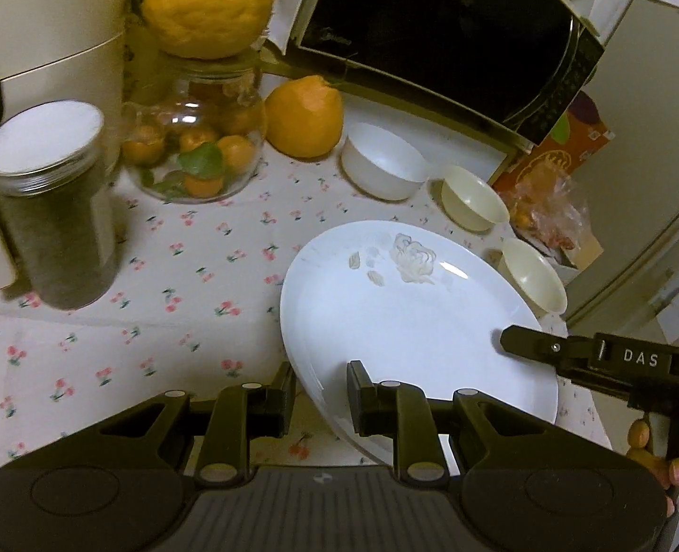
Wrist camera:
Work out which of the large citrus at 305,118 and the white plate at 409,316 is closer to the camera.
Going with the white plate.
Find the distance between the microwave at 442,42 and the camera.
13.4 inches.
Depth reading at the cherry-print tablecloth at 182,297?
8.8 inches.
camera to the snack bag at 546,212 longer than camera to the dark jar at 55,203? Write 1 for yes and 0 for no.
1
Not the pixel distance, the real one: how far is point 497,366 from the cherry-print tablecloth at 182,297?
Just about 8.1 inches.
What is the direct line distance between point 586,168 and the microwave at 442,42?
Roughly 25.3 inches in a straight line.
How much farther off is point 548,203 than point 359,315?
That's about 19.1 inches.
